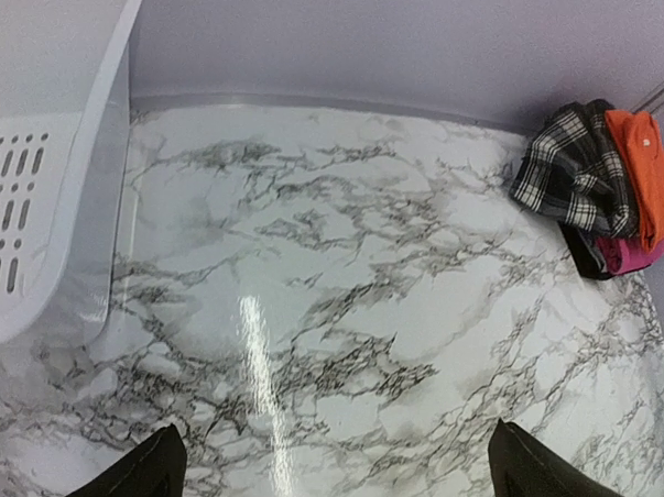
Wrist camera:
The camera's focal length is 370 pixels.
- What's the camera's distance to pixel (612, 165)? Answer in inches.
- 15.7 in
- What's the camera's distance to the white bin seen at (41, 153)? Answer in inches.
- 10.9 in
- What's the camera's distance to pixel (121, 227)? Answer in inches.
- 11.8 in
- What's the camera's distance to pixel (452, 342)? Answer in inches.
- 14.0 in
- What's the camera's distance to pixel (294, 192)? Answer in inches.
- 14.5 in
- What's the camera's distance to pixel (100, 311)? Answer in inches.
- 9.9 in
